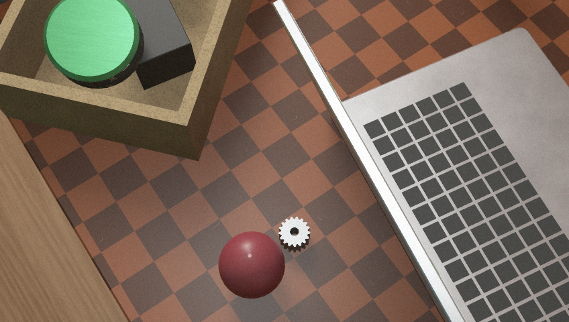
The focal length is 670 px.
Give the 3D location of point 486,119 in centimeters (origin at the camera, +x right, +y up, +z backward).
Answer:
(19.3, 3.9, -64.0)

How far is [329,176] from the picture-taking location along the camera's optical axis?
2.076ft

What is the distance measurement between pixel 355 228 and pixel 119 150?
23.9 cm

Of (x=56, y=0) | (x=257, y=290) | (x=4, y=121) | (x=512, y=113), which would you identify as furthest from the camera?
(x=4, y=121)

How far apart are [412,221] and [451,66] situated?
17.0cm

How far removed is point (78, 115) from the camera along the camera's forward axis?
0.613 metres

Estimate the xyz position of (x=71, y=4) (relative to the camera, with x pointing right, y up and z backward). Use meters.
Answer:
(-0.190, 0.140, -0.597)

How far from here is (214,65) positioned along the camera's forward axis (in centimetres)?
61.8

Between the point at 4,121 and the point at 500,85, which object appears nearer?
the point at 500,85

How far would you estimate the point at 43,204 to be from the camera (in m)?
1.466

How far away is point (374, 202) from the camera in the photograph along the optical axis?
622 mm

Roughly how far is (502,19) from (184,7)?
0.335 metres

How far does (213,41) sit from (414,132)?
0.677ft

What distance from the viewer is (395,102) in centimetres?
65.0

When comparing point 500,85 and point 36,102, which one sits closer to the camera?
point 36,102

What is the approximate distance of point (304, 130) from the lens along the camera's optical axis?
0.653 m

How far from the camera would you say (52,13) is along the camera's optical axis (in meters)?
0.595
